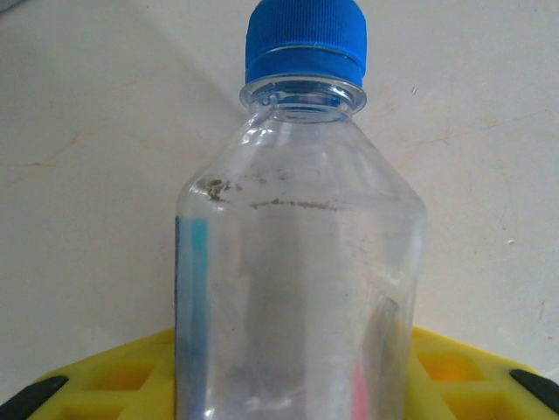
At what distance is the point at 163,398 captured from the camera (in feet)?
0.199

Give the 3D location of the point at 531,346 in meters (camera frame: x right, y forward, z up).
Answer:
(0.089, 0.120, -0.049)

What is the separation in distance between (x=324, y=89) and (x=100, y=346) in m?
0.103

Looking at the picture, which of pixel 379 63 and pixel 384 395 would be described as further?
pixel 379 63

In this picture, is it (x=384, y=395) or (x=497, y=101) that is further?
(x=497, y=101)

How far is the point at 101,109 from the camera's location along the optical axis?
0.112 meters

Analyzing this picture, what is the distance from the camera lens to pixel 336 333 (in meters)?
0.059

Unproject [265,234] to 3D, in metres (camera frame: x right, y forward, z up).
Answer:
(-0.002, 0.059, -0.004)

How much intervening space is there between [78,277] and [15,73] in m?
0.070

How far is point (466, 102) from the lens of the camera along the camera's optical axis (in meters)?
0.122

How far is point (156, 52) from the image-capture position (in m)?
0.114

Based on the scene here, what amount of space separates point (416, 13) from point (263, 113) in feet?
0.268

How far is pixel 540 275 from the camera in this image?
0.122 meters

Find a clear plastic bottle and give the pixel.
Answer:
(297, 253)

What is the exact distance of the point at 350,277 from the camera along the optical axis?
0.060 meters

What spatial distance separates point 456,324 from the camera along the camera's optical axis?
0.119m

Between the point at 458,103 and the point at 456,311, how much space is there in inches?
2.89
